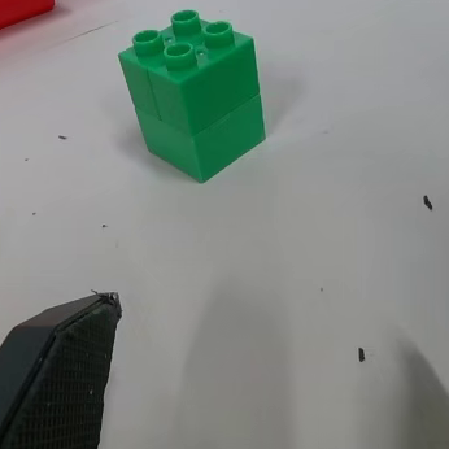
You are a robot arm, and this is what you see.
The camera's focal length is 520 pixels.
Q1. Determine the physical width of the green cube. Round it. Tell me briefly.
A1. Around 4 cm, I'd say.

Q2. the depth at the green cube? Round it. Tell me briefly.
A2. Approximately 15 cm.

